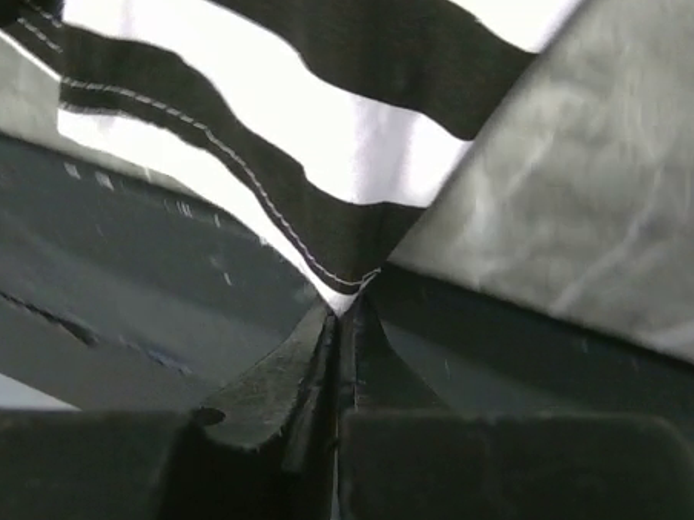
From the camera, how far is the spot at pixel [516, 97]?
approx. 11.0 cm
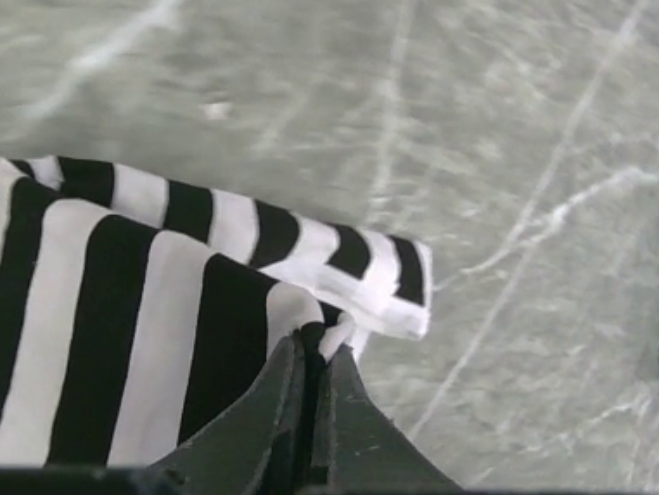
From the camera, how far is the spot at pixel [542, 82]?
approx. 38.0 cm
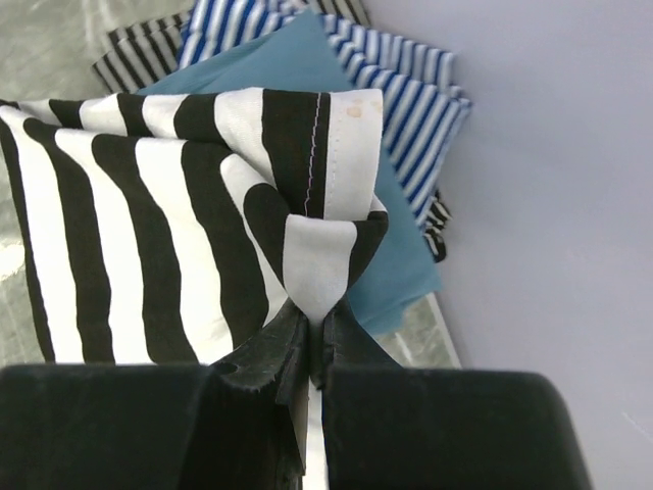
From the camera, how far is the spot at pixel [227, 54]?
approx. 20.5 cm
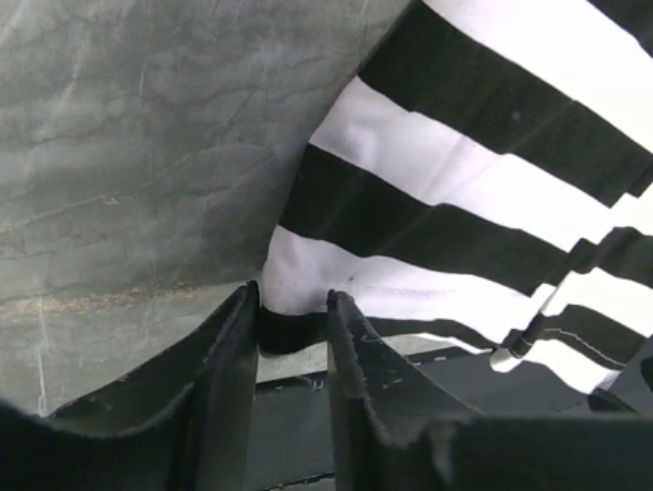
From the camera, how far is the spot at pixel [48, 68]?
approx. 10.3 cm
